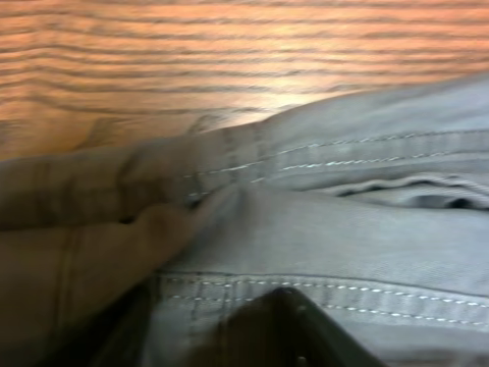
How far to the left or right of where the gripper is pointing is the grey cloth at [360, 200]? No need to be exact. Right: 0.04 meters
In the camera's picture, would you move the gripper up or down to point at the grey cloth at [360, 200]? Up
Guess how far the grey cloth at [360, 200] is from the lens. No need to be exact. About 0.10 meters
